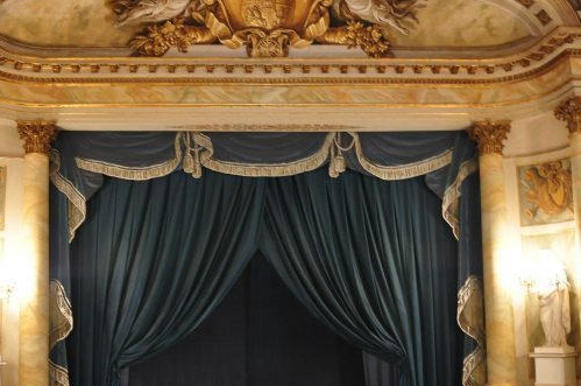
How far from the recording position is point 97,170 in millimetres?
8194

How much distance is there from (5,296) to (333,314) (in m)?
3.76

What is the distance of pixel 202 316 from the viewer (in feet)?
27.4

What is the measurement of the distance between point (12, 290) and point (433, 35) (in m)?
5.61

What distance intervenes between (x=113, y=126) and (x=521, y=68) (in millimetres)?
4637

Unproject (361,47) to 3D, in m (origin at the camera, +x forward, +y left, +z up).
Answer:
(8.35, -0.80, 1.64)

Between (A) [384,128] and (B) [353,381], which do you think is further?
(B) [353,381]

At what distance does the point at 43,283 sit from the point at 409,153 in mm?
4453

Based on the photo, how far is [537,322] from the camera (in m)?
8.07

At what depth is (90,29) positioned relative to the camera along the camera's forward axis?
27.2 ft

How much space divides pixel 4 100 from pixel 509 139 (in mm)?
5727

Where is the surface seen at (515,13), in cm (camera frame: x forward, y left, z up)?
(850, -253, 202)

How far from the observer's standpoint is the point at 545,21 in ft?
27.3

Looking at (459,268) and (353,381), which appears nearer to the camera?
(459,268)

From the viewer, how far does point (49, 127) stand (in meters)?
7.85

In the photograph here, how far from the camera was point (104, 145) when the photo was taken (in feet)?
27.1

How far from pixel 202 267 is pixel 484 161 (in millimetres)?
3475

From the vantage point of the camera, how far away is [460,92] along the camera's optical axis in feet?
27.9

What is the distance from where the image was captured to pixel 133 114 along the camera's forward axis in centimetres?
809

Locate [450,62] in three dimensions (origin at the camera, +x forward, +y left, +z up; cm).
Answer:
(834, -178, 146)
